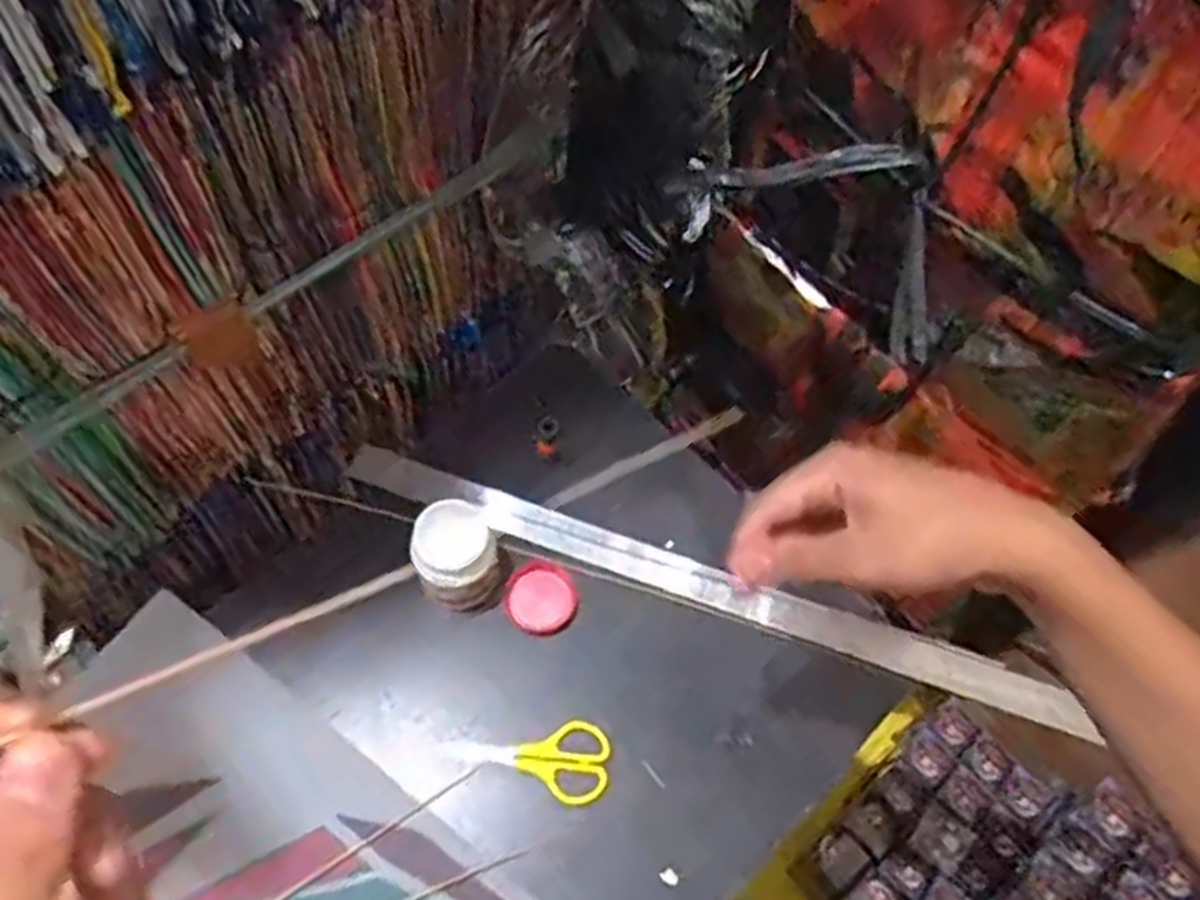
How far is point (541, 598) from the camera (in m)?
0.673
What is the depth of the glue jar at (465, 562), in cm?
65.5
